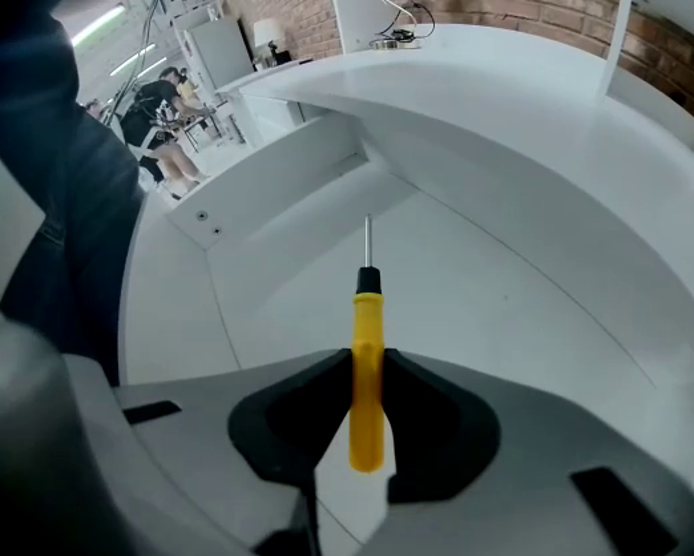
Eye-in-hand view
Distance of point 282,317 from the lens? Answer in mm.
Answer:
236 mm.
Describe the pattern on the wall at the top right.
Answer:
Reddish-brown brickwork
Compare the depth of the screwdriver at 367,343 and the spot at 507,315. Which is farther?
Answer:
The spot at 507,315.
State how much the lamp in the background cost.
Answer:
Can't tell from the photo
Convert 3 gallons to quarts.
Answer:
Three gallons is equal to 12 quarts.
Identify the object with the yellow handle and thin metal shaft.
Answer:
It is a screwdriver.
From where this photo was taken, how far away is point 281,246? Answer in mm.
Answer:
293 mm.
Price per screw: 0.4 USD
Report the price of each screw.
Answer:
0.4 USD
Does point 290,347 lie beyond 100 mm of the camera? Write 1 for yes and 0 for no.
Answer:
1
